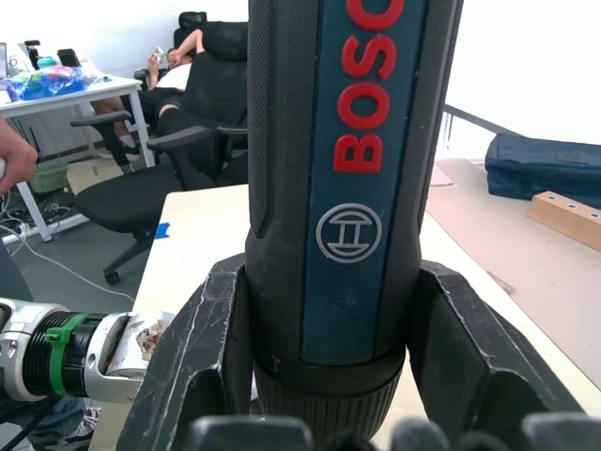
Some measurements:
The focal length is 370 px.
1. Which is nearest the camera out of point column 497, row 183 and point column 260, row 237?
Point column 260, row 237.
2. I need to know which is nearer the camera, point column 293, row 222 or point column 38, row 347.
Point column 293, row 222.
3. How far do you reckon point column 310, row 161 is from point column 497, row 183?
~599 mm.
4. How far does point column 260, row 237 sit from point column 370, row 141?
~27 mm.
